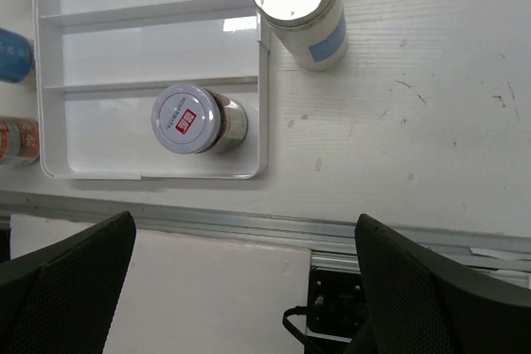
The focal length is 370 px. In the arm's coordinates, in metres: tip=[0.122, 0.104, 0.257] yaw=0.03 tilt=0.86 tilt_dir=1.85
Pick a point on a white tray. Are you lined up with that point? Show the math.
White tray: at (133, 22)
Where the gripper would land, going straight down: (320, 184)
Error right in the image ≈ -0.217 m
Error up in the image ≈ 0.185 m
Image right, in the arm's axes = (cos(yaw), sin(yaw)) = (cos(0.03), sin(0.03)) = (1.000, 0.030)
Image up, in the arm's axes = (-sin(yaw), cos(yaw)) = (-0.030, 1.000)
Move = error right × image right + error up × image up = -0.217 × (1.000, 0.030) + 0.185 × (-0.030, 1.000) = (-0.223, 0.178) m
New position = tip + move = (0.122, 0.104) + (-0.223, 0.178) = (-0.101, 0.282) m
Length of the move = √((-0.223)² + 0.178²) = 0.285 m
Lined up (within 0.02 m)? 0.285 ≥ 0.02, so no
